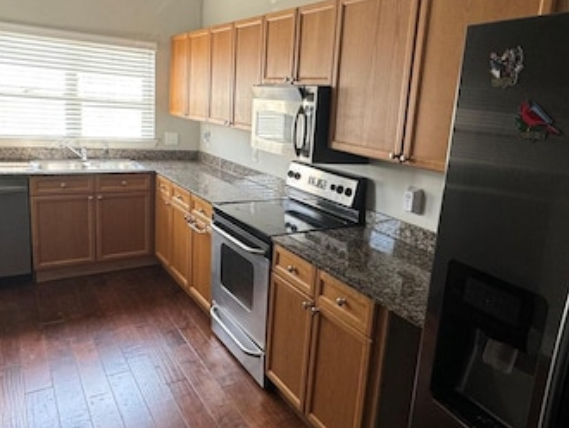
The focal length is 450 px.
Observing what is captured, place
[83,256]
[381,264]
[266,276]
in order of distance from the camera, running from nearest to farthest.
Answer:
1. [381,264]
2. [266,276]
3. [83,256]

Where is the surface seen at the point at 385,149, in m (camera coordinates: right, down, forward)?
(0.48, -0.30, 2.01)

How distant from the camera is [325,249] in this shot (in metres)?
2.08

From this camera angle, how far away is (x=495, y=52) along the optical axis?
100 centimetres

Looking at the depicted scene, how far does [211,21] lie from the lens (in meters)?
4.34

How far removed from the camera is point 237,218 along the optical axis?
2550mm

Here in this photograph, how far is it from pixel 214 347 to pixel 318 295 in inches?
47.4

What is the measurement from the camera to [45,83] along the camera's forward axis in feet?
13.3

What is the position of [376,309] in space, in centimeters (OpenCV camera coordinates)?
(35, 35, 166)

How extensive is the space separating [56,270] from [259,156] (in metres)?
1.90

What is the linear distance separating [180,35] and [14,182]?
6.24 ft

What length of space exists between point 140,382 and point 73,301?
1273mm

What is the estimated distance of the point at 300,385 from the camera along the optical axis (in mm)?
2152

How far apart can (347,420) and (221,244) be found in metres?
1.29

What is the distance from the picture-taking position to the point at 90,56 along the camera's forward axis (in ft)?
13.7

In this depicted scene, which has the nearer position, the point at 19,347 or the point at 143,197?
the point at 19,347

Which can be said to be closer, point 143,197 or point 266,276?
point 266,276

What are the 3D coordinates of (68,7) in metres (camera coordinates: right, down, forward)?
(-1.84, -1.79, 3.94)

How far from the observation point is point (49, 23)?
154 inches

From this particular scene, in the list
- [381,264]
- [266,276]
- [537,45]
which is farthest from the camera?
[266,276]

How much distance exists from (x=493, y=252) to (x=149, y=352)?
92.6 inches

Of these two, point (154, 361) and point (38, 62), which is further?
point (38, 62)

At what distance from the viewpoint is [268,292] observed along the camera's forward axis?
91.5 inches
